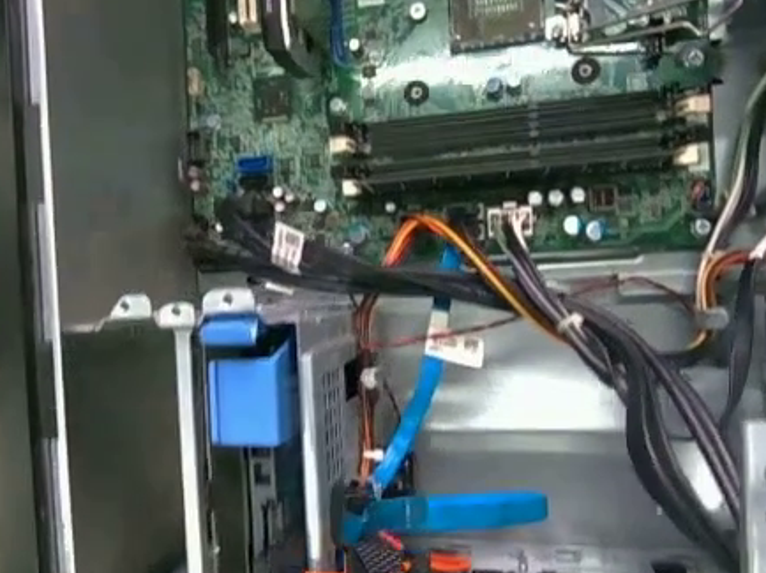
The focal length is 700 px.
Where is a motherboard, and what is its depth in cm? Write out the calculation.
Position in the image: (477, 50)
Endpoints: (187, 66), (717, 66)
Apparent span = 717 - 187 = 530 px
True span ≈ 25.0 cm
Distance = focal length × true span / apparent span = 700 × 25.0 / 530 = 33.0 cm
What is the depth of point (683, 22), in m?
0.28
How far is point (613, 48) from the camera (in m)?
0.31
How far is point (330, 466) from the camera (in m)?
0.25
